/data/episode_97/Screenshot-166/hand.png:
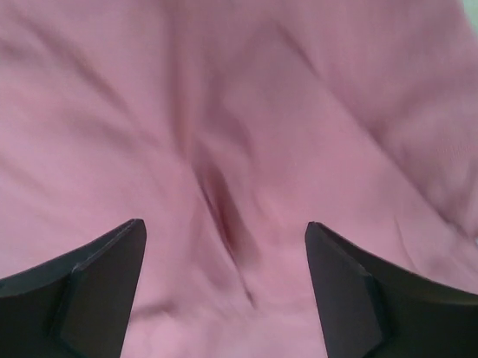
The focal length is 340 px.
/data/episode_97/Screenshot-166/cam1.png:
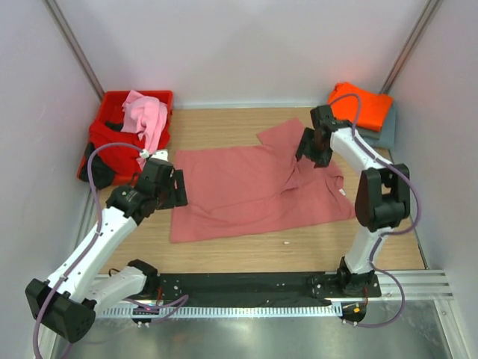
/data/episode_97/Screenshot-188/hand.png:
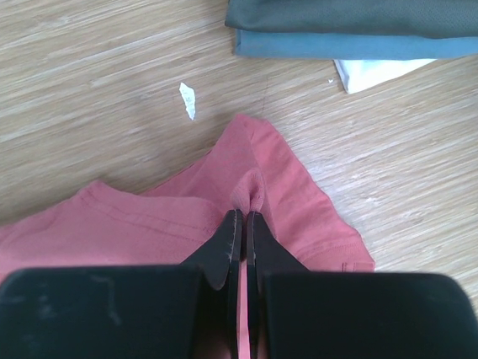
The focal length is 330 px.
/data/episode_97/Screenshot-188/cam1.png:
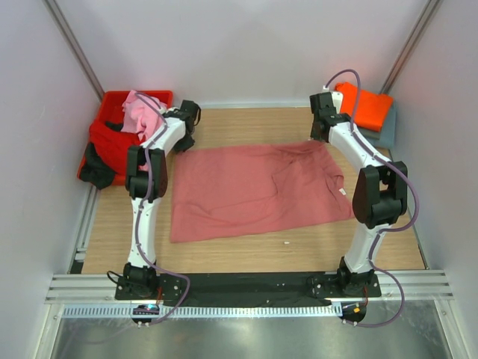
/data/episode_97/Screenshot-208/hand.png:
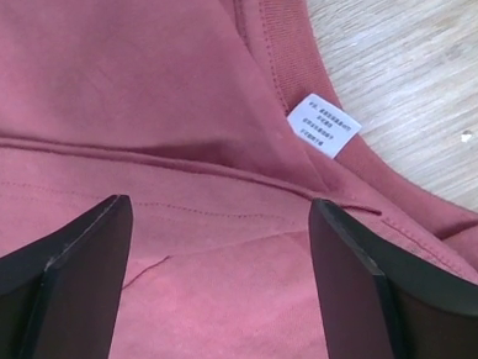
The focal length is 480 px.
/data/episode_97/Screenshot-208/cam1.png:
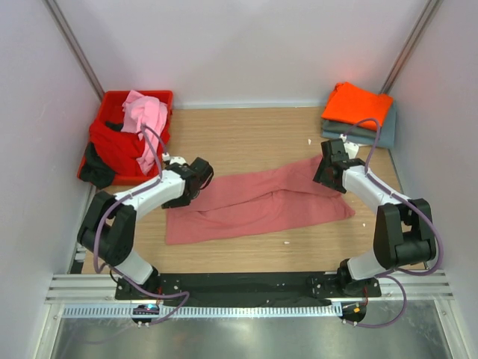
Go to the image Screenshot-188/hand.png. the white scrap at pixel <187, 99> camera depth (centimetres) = 26.4
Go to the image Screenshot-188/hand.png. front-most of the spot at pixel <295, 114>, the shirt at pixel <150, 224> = shirt at pixel <150, 224>
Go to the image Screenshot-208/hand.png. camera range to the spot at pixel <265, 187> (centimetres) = 19.0
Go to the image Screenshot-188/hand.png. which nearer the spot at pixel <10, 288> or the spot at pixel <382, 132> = spot at pixel <10, 288>
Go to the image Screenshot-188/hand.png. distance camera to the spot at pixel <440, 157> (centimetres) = 28.3
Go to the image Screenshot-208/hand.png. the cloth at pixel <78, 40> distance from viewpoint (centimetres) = 17.7
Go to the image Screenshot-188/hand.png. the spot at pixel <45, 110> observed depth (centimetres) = 25.8
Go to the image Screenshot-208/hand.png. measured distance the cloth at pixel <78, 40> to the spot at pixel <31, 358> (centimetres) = 13.3
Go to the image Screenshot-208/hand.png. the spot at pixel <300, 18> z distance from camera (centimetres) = 18.0
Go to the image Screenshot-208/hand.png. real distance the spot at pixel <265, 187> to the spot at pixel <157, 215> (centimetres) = 4.6
